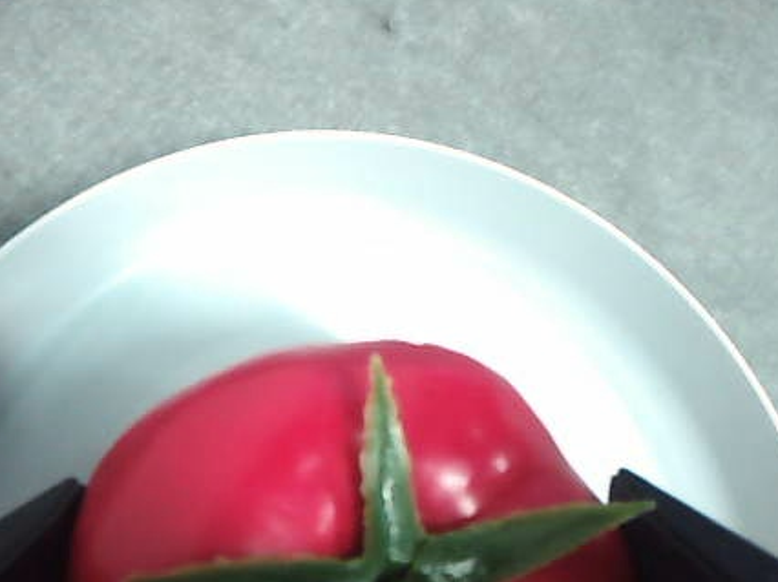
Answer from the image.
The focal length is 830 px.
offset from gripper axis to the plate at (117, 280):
Left: 0.049 meters, then up: 0.014 meters.
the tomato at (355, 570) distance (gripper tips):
0.024 meters.
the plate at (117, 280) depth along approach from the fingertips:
0.057 meters.
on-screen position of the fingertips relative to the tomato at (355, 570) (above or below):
Above.
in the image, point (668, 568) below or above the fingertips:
Below.
